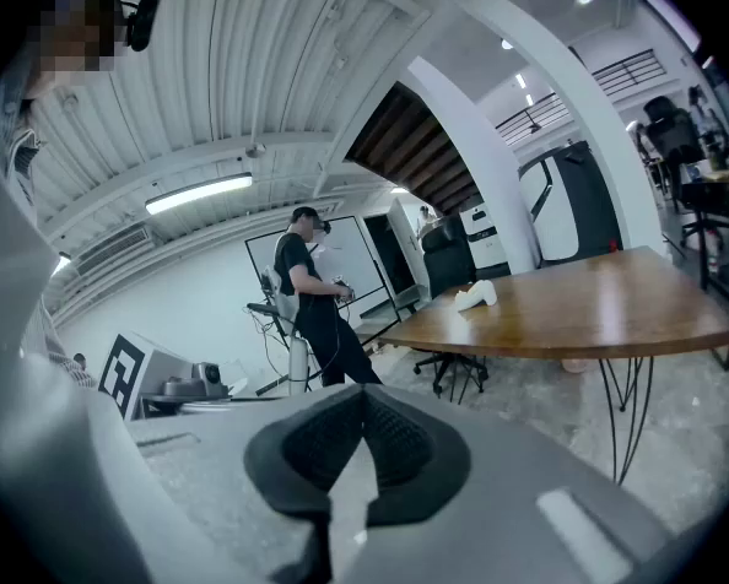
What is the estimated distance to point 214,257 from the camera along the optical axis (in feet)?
8.247

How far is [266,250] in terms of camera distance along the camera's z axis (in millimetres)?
1461

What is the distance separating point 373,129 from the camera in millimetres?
1868

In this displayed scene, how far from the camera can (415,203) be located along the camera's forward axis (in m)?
3.822

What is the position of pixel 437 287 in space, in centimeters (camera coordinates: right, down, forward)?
(62.3, -3.7, 151.5)

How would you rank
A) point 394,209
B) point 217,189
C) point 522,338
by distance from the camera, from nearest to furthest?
point 522,338 → point 217,189 → point 394,209

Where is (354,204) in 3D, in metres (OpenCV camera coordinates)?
(-0.229, -1.922, 3.819)

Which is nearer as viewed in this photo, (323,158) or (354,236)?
(354,236)

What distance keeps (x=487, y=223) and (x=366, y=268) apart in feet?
4.851

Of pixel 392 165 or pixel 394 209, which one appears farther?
pixel 394 209

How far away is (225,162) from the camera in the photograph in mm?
1568

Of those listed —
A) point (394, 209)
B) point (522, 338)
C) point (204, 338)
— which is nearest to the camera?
point (522, 338)

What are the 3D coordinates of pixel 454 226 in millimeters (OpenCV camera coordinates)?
(1242, -906, 2324)

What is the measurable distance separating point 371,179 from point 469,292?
3.379 meters

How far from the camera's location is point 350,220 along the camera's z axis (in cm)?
200.6

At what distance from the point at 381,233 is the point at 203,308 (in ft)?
12.442

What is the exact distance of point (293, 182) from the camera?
2621 millimetres

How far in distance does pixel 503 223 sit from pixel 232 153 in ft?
8.438

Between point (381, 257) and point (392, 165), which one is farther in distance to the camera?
point (381, 257)

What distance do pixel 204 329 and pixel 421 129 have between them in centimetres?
416.7

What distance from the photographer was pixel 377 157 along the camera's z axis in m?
2.309

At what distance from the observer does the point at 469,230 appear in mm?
1998

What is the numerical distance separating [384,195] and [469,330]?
4249 millimetres
